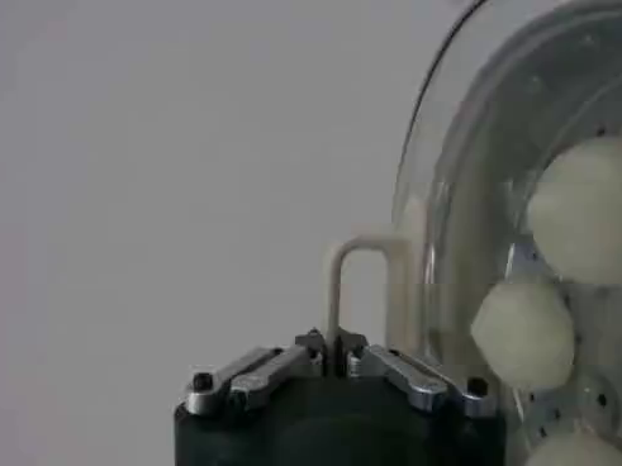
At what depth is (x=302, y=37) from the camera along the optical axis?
1.508 feet

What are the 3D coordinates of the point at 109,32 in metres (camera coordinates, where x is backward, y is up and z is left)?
(-0.442, 0.215, 0.215)

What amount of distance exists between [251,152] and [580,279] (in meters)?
0.345

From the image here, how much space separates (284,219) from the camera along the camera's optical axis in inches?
18.93

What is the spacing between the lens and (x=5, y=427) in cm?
47.3

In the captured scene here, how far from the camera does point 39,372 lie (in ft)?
1.548

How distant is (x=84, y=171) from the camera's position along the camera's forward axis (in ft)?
1.485

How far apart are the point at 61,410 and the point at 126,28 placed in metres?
0.437

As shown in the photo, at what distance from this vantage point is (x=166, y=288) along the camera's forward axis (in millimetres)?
477

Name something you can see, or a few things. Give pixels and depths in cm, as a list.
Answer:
- buns [604,210]: 19.4 cm

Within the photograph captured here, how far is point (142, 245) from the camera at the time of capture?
46.7cm

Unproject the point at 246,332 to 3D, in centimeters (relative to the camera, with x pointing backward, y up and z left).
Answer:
(-49.2, -11.7, 7.6)

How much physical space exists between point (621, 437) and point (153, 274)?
430 millimetres

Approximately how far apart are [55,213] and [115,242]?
7.2cm

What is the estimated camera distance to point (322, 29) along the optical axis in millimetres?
460
